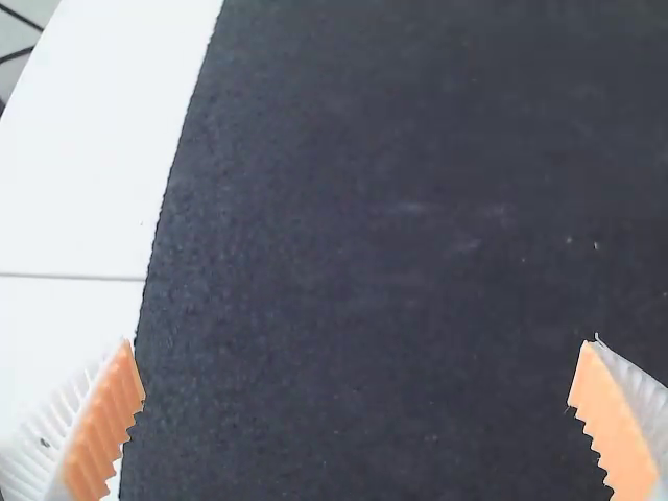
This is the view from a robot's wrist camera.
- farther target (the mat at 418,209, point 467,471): mat at 418,209
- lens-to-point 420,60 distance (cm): 43.3
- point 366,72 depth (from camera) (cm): 43.3
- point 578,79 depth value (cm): 41.3
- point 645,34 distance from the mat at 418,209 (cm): 29.1
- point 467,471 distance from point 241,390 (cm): 14.5
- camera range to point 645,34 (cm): 43.1
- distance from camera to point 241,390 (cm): 34.3
